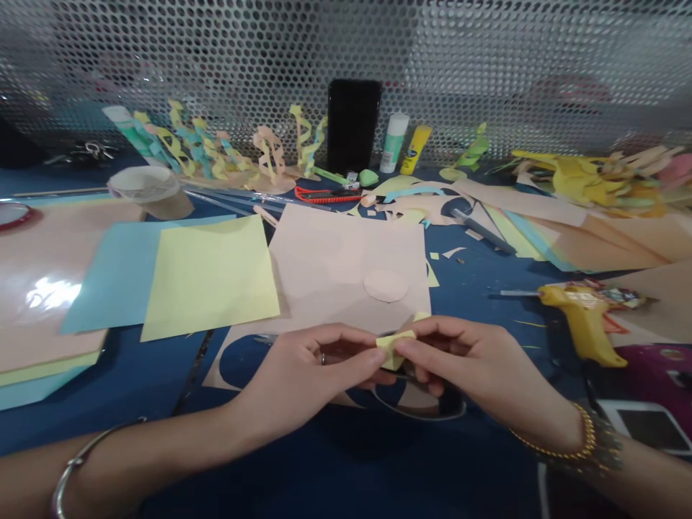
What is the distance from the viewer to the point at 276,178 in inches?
15.38

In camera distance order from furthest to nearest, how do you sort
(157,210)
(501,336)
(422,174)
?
(422,174), (157,210), (501,336)

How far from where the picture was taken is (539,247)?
13.14 inches

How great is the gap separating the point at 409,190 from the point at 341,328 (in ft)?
1.049

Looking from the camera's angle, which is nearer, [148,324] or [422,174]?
[148,324]

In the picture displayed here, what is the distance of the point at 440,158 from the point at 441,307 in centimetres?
38.0

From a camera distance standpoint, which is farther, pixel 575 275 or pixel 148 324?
pixel 575 275

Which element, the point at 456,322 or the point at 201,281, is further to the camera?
the point at 201,281

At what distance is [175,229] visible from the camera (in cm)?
31.3

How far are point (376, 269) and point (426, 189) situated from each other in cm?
21.5

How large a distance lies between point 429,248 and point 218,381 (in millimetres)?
313

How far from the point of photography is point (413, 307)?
261mm

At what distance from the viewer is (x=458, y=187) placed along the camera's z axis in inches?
15.85

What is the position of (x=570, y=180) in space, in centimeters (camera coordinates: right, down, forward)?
(39.1, -18.4, 41.1)

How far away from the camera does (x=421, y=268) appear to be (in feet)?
0.980

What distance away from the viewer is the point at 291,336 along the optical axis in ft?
0.575

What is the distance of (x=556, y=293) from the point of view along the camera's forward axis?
0.874 ft

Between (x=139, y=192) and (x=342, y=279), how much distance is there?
281 millimetres

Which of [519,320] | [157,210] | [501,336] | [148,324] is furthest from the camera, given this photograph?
[157,210]

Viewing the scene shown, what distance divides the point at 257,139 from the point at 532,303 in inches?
18.21

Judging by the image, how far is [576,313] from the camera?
0.255 meters

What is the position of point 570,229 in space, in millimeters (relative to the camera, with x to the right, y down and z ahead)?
(334, -59, 352)

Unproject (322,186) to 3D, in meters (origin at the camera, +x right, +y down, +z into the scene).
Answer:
(-0.042, -0.171, 0.396)
